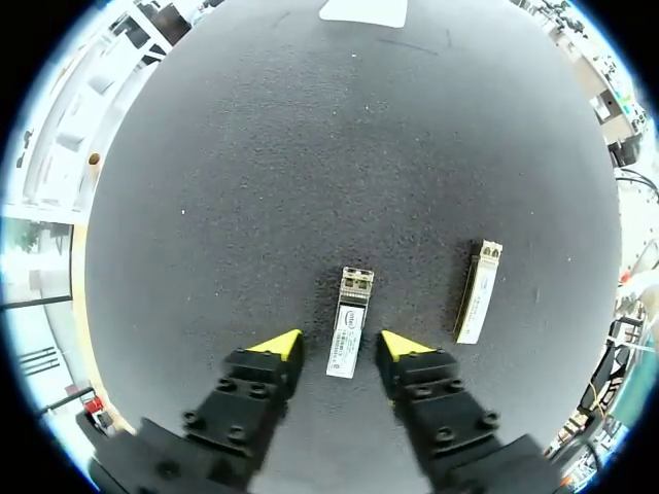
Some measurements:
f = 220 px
Input: The spot at (510, 355) — depth? Reply in plain English.
Output: Approximately 10.1 cm.
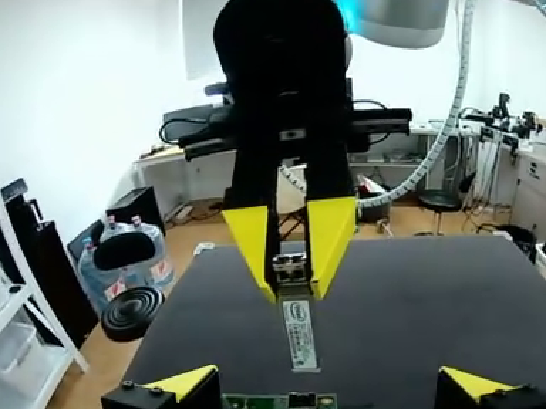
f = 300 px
Input: The optical module at (297, 328) — depth? Reply in plain English.
Output: Approximately 12.1 cm.
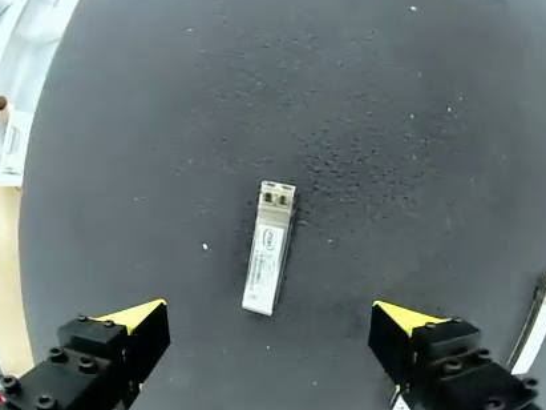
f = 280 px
Input: The table at (428, 119) — depth? Reply in plain English.
Output: Approximately 10.6 cm.
